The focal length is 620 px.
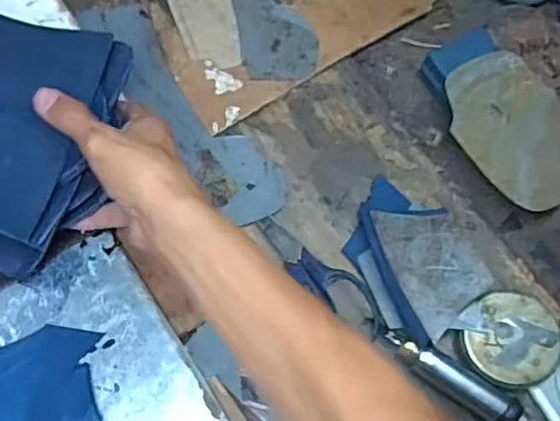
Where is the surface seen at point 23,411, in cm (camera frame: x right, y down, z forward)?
(-19.1, 14.9, 43.7)

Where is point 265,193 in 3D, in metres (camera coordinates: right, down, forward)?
(-0.013, -0.012, 0.538)

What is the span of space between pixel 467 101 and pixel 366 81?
0.092 meters

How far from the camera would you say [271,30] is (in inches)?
23.85

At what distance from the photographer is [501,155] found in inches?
21.84

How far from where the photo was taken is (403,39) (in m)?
0.644

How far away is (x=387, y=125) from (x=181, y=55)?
19.6cm

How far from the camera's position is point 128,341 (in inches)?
18.24

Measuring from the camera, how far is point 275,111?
0.581 meters

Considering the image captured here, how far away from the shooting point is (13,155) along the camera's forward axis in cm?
43.1

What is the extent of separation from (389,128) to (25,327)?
354 mm

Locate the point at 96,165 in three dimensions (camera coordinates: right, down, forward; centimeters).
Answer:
(-11.6, -2.6, 39.6)

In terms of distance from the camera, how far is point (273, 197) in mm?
537

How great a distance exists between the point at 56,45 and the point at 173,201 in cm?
17.2

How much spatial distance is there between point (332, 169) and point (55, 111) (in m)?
0.243

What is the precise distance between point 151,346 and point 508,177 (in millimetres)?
330

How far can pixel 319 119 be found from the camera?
22.95 inches

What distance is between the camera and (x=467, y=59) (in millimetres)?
596
